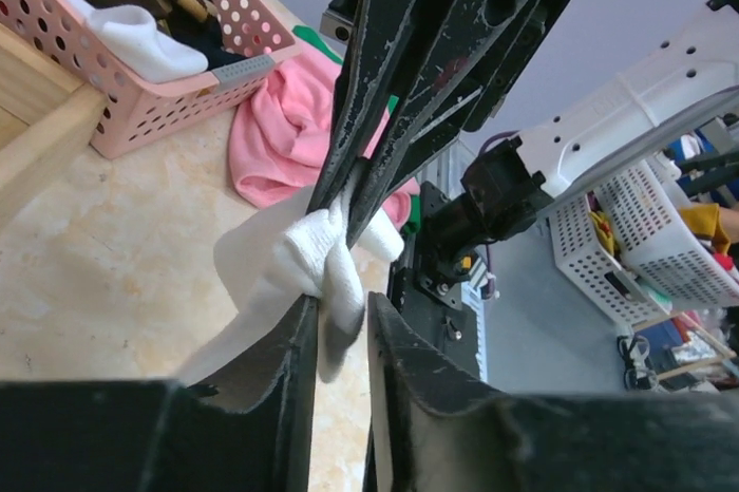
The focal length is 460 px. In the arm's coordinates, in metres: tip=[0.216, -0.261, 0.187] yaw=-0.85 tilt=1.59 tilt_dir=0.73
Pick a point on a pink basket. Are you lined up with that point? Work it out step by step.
Pink basket: at (152, 110)
Going straight down, the gripper lands at: (158, 445)
Gap right in the picture: about -0.077 m
Gap up in the picture: about 0.186 m
Picture right, in the arm's axes = (cos(yaw), sin(yaw)) = (cos(-0.85), sin(-0.85)) = (0.660, -0.751)
Picture up, in the arm's axes = (-sin(yaw), cos(yaw)) = (0.751, 0.660)
Move = gap right * picture right + gap up * picture up = -0.077 * (0.660, -0.751) + 0.186 * (0.751, 0.660) = (0.089, 0.181) m
Target = tip + move = (0.216, -0.261) + (0.089, 0.181) = (0.305, -0.080) m
Distance to move = sqrt(0.089^2 + 0.181^2) = 0.202 m
Lined up (within 0.02 m)? 0.202 >= 0.02, so no
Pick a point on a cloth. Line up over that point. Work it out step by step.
Cloth: at (280, 134)
Going straight down, the gripper lands at: (158, 445)
Gap right in the picture: about 0.028 m
Gap up in the picture: about 0.277 m
Picture right, in the arm's axes = (cos(yaw), sin(yaw)) = (cos(-0.85), sin(-0.85)) = (0.660, -0.751)
Picture up, in the arm's axes = (-sin(yaw), cos(yaw)) = (0.751, 0.660)
Move = gap right * picture right + gap up * picture up = 0.028 * (0.660, -0.751) + 0.277 * (0.751, 0.660) = (0.227, 0.162) m
Target = tip + move = (0.216, -0.261) + (0.227, 0.162) = (0.443, -0.099) m
Distance to move = sqrt(0.227^2 + 0.162^2) = 0.279 m
Lined up before the move (within 0.02 m)? 0.279 >= 0.02, so no
